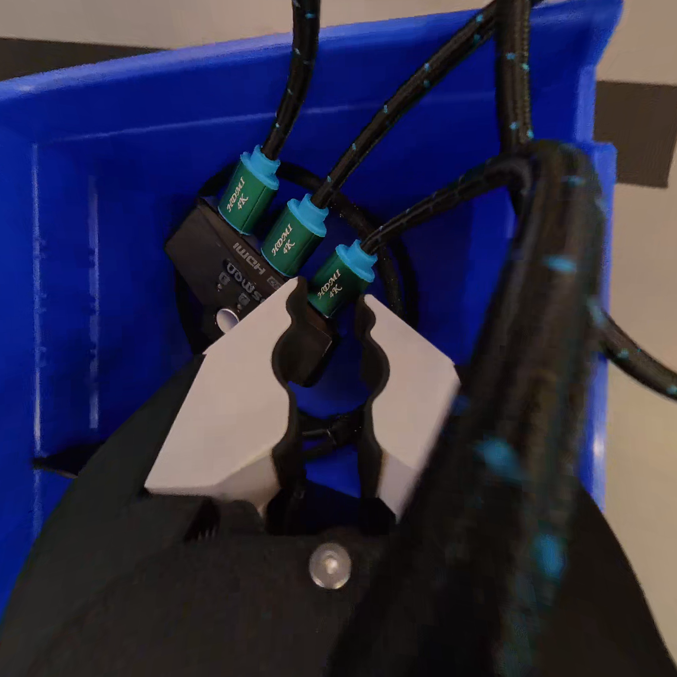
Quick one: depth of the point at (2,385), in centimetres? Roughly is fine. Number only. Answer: 14
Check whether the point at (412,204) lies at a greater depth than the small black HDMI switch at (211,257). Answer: yes
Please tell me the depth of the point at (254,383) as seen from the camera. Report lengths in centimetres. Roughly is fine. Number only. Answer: 9
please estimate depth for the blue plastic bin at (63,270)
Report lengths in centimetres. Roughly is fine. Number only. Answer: 15
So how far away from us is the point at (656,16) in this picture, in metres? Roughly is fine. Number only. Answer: 0.16
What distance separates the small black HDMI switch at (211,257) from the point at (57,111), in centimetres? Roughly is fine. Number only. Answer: 7
